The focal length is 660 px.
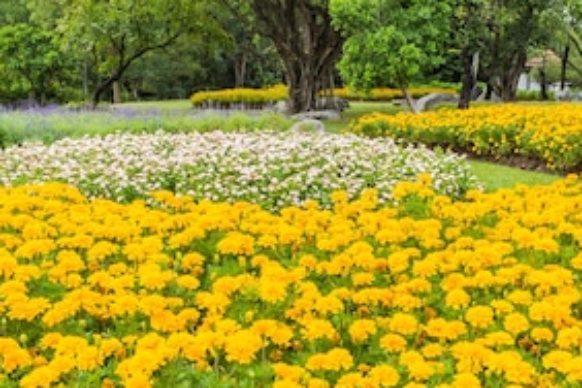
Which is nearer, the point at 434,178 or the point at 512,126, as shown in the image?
the point at 434,178

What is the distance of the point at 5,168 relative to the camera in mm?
7807

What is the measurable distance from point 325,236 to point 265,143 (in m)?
5.33

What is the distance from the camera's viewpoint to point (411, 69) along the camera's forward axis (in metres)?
13.6

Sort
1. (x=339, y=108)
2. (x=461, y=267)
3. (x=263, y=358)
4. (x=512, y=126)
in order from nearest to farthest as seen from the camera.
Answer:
(x=263, y=358) → (x=461, y=267) → (x=512, y=126) → (x=339, y=108)

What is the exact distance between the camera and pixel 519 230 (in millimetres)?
3725

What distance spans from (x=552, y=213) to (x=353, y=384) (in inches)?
91.8

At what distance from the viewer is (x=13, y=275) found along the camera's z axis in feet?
10.4

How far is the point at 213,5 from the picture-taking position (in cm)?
2210

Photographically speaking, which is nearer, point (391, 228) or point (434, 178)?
point (391, 228)

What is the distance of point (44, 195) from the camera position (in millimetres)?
4719

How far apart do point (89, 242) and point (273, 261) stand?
967 mm

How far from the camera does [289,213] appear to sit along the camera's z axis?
13.6ft

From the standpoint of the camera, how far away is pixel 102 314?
2842 mm

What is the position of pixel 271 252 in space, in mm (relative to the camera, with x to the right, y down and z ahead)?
(-104, 309, 3693)

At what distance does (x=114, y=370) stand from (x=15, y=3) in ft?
110

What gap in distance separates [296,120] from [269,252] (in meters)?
12.2

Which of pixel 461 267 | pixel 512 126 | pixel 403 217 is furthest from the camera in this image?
pixel 512 126

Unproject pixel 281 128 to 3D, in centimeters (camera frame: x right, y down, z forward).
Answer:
(-19, -138, 1359)

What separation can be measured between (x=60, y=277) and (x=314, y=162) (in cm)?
497

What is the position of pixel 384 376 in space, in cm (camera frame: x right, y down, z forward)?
(32, 60, 228)

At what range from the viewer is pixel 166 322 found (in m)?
2.65

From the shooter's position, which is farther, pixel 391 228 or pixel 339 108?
pixel 339 108
